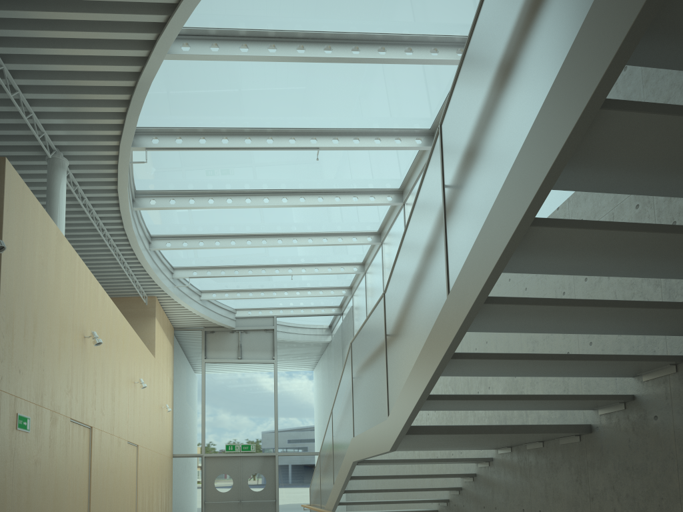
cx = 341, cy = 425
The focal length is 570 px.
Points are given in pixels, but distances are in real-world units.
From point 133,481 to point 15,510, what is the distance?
5.31 meters

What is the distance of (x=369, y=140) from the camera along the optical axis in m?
7.93

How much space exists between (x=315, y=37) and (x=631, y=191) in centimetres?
514

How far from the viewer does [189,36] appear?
5.87 meters

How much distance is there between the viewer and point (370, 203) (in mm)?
9634

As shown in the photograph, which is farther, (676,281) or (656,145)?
(676,281)

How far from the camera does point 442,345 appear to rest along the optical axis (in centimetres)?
303

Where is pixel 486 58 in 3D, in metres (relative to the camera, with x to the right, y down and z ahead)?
(0.64, -1.61, 2.49)

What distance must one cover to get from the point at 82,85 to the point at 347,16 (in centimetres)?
280

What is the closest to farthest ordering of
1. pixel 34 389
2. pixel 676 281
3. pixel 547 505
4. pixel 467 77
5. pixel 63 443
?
1. pixel 467 77
2. pixel 676 281
3. pixel 547 505
4. pixel 34 389
5. pixel 63 443

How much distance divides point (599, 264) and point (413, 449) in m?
3.27

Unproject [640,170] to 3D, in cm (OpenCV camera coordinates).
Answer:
(114, -97, 216)

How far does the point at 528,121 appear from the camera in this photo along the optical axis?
2.12 meters

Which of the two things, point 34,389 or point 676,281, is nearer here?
point 676,281

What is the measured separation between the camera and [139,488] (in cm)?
1076

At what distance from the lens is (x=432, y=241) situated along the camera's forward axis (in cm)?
325

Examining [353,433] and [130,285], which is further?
[130,285]

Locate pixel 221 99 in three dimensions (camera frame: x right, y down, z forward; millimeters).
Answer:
(-1474, -3993, 6940)

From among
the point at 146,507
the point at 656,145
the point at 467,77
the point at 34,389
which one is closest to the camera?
the point at 656,145

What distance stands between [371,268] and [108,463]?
23.1ft

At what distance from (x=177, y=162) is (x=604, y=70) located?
7.84 m

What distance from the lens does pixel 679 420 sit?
3448mm

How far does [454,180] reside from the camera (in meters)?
2.89
